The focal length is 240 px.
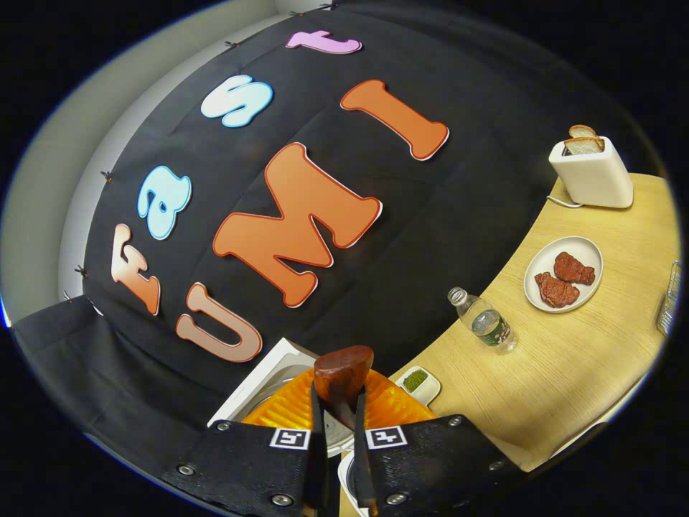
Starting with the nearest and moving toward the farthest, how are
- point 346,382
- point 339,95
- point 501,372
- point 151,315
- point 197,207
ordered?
point 346,382
point 501,372
point 339,95
point 197,207
point 151,315

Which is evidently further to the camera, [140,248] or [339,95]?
[140,248]

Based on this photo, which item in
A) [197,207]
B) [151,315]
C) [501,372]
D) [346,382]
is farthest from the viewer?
[151,315]

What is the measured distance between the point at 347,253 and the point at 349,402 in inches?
17.88

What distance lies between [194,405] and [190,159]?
1.098 m

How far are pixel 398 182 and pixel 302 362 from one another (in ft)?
1.515

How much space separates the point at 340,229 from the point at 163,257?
1.785ft

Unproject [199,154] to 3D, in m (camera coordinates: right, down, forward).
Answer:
(-0.386, -0.325, 0.469)

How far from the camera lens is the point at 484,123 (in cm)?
44.9

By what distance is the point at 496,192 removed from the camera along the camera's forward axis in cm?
49.6

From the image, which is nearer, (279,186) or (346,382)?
(346,382)

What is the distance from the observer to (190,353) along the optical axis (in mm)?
643

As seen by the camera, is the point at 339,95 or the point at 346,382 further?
the point at 339,95

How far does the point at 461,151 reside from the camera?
1.560ft

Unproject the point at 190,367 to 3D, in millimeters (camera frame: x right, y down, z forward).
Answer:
(-610, 491, 664)

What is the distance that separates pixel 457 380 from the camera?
40.1 centimetres

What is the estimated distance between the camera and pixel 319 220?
0.517m

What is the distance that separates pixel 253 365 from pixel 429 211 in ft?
2.424

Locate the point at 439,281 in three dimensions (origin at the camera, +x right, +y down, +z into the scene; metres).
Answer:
(0.246, 0.065, 0.554)

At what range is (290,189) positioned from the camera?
0.498 meters

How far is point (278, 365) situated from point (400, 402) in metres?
0.181

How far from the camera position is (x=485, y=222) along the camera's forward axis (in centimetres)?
51.6

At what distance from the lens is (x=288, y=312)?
577mm
